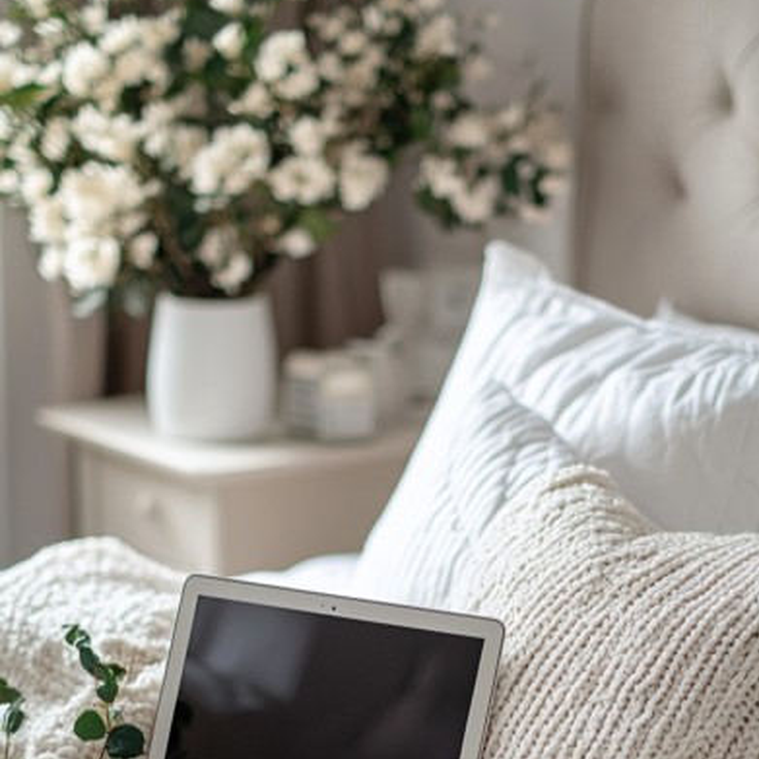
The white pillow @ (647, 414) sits 10.0 feet from the camera.
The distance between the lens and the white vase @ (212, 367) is 12.5 feet.
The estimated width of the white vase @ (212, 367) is 0.6 feet.
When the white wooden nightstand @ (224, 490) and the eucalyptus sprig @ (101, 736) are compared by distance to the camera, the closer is the eucalyptus sprig.
